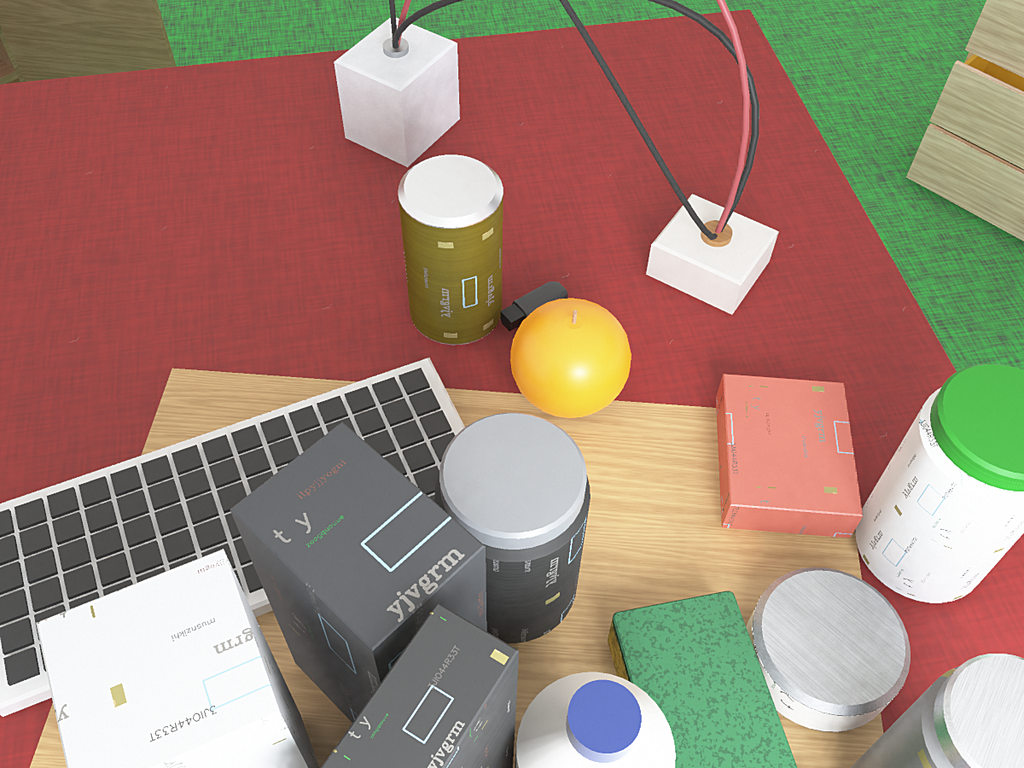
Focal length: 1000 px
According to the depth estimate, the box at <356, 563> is 410 mm from the camera.
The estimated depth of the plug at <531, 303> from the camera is 710 mm.
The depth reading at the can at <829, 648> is 539 mm.
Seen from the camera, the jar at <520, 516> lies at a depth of 479 mm.
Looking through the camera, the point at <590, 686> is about 412 mm away.
